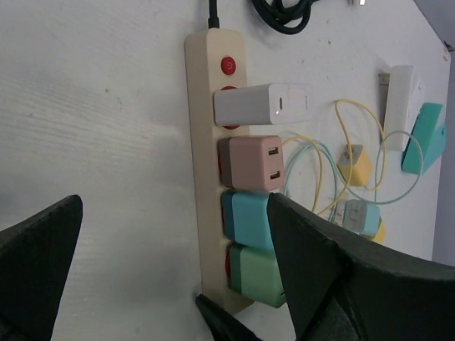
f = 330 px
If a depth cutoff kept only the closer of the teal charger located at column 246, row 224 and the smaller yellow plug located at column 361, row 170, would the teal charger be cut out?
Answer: no
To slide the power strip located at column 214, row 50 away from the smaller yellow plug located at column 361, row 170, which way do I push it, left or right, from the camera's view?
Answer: left
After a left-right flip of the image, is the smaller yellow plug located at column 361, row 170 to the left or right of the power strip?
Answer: left
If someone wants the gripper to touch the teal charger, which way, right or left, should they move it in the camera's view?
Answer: right
